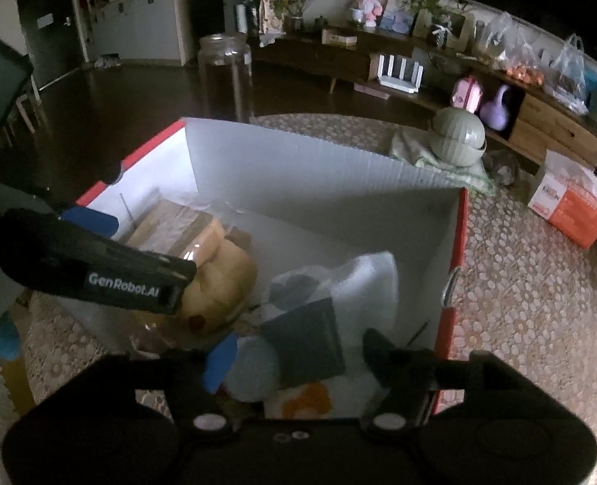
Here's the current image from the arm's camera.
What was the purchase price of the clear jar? The price of the jar cannot be determined from the photograph.
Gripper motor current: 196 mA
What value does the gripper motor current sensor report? The gripper motor current sensor reports 196 mA.
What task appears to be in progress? Placing items into or removing them from a box.
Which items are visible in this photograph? The view includes an open box holding several items, a patterned tablecloth, a clear jar, stacked pale bowls, an orange and white package, a wooden cabinet and plastic bags.
From the camera, how far is the white plastic bag at pixel column 361, row 279? roughly 15.9 centimetres
